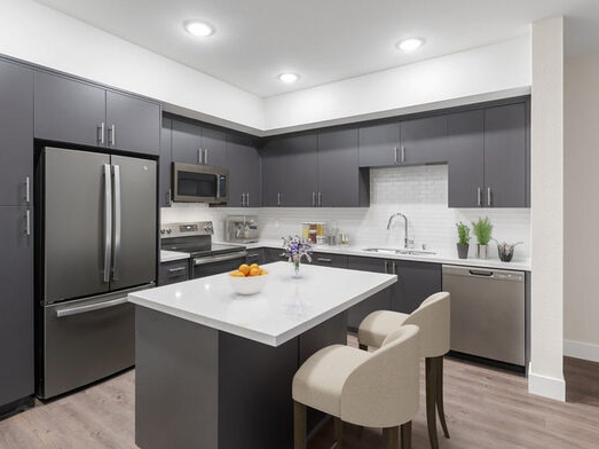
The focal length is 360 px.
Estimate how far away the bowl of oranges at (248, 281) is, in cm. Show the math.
Edges: (229, 275), (268, 275)
Actual span ≈ 21.4 cm
Span in the image = 268 − 229 = 39 px
Depth = focal length × actual span ÷ span in the image = 360 × 21.4 ÷ 39 = 197.5 cm
